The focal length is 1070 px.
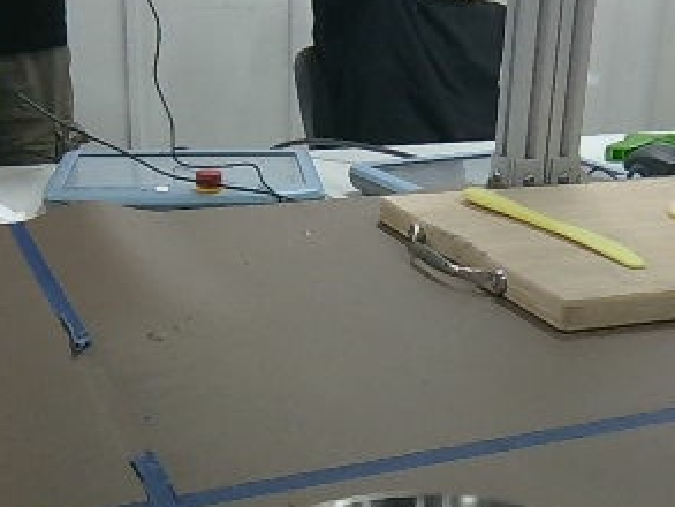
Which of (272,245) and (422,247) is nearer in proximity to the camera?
(422,247)

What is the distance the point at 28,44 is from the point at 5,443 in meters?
1.300

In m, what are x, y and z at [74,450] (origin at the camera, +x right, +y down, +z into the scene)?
(-0.101, 0.076, 0.408)

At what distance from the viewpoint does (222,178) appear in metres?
1.140

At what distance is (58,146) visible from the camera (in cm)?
169.0

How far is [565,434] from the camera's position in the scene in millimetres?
432

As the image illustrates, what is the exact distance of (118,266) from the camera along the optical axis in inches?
24.98

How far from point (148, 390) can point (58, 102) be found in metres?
1.310

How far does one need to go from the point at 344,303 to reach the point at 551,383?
140 mm

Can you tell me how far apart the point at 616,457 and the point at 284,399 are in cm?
14.0

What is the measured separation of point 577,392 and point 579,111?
1.351ft

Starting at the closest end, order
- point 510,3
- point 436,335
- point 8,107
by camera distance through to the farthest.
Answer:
point 436,335
point 510,3
point 8,107

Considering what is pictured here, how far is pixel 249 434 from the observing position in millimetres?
425

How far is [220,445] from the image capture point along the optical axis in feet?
1.356

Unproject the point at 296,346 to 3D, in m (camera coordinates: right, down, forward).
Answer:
(-0.020, 0.045, 0.519)

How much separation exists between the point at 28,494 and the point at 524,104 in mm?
544

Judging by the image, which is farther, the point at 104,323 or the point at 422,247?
the point at 422,247

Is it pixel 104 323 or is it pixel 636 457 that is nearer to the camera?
pixel 636 457

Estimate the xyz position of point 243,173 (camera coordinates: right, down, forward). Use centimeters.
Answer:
(-10.7, -8.9, 122.6)

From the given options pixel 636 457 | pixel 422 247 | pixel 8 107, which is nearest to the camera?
pixel 636 457

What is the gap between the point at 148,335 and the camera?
1.730ft

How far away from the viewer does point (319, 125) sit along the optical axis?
205.4 centimetres

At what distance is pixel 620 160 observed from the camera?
1527 mm
